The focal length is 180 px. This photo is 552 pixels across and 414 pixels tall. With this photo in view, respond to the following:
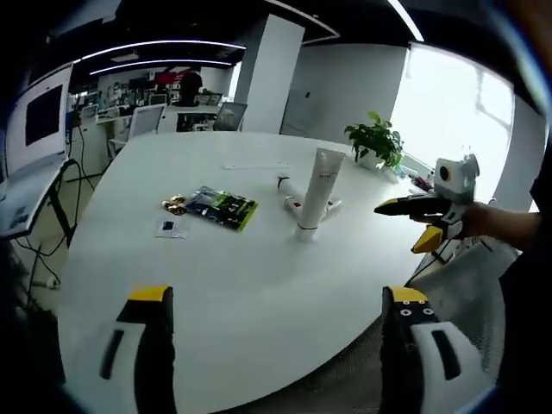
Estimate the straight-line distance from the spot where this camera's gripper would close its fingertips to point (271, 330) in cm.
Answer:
13.5

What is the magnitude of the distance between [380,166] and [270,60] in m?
2.556

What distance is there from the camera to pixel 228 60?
4414 mm

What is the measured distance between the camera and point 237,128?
1.976 meters

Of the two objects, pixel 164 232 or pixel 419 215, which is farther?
pixel 164 232

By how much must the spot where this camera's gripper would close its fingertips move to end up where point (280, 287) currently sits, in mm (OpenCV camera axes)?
(4, 74, 137)

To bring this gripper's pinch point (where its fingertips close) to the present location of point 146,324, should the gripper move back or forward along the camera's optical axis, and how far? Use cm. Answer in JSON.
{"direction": "back", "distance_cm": 7.1}

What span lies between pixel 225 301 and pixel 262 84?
3.070 metres

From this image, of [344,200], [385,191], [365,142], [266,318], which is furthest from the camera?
[365,142]

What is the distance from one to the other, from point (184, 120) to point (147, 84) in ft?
9.149

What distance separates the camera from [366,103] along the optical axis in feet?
7.402

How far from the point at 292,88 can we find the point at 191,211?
165.42 inches

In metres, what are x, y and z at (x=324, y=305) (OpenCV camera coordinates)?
(0.069, 0.152, 0.245)

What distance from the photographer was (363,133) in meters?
0.961

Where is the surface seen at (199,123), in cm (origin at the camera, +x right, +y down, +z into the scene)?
(-107.4, -111.8, 209.4)

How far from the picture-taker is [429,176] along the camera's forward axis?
114.7 cm

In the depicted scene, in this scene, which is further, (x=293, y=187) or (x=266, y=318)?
(x=293, y=187)

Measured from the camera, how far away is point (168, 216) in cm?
33.1

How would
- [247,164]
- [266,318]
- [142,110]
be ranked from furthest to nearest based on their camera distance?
[142,110] → [247,164] → [266,318]

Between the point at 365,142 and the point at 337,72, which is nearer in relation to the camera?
the point at 365,142

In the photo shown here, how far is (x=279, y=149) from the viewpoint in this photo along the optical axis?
899 millimetres

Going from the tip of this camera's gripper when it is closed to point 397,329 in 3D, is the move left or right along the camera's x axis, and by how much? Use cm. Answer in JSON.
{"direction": "right", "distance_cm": 5.7}

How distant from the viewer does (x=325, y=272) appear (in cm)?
30.2

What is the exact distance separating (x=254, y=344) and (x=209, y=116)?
2612 millimetres

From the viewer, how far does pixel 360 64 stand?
6.982ft

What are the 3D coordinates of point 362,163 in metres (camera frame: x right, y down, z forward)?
(0.507, -0.266, 1.010)

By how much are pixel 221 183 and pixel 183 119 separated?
232.6 cm
